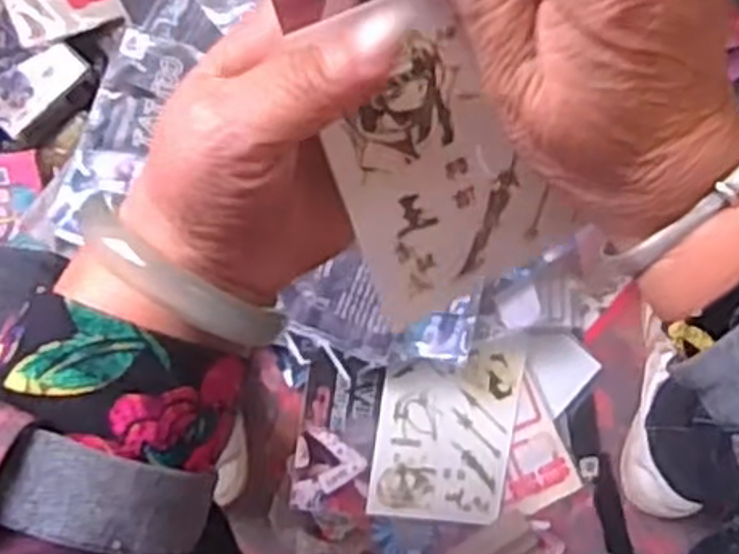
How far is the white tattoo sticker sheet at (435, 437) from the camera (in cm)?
79.6
